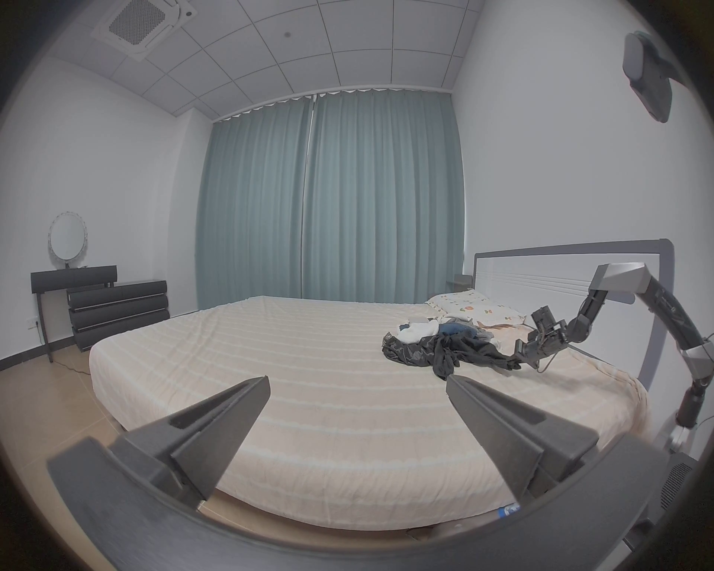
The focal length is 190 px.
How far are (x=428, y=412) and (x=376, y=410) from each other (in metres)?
0.120

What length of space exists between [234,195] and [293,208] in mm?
886

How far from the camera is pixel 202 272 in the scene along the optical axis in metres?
2.205

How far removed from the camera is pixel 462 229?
1811 millimetres

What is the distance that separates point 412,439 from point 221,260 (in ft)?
8.749

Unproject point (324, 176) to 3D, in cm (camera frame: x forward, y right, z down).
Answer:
(189.8, -34.4, -117.3)

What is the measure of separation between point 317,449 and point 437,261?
6.325 ft

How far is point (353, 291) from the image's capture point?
200.2 cm

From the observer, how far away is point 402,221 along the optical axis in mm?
1870

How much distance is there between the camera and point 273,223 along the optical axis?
6.614ft

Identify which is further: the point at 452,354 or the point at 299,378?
the point at 452,354

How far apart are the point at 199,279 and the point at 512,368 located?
126.78 inches

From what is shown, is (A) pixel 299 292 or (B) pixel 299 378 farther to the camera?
(A) pixel 299 292

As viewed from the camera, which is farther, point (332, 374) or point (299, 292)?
point (299, 292)

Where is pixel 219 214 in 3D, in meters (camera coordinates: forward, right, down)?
(2.082, -1.762, -0.909)

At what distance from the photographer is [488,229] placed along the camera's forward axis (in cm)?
132.6

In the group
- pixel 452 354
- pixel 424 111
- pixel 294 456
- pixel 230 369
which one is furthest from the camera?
pixel 424 111

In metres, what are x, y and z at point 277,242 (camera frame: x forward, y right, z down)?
(2.034, -0.882, -0.480)

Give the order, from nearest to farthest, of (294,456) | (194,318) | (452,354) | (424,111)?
(294,456), (452,354), (194,318), (424,111)

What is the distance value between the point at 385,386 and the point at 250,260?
7.099ft

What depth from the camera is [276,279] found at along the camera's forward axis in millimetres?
2085

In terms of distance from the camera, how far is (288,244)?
2021 mm

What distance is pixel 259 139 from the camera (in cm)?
192.1
